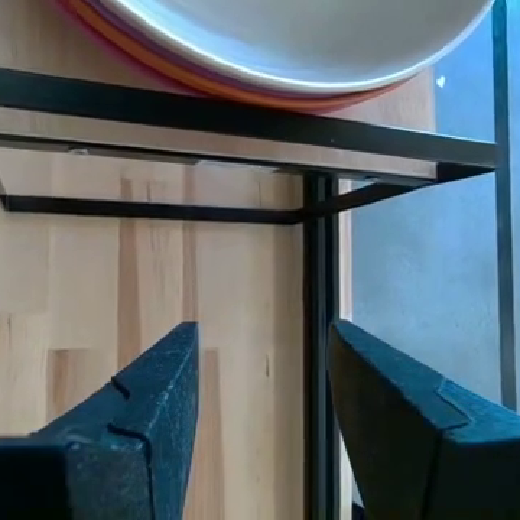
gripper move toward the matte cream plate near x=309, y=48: 1 inch right, 3 inches up, 3 inches forward
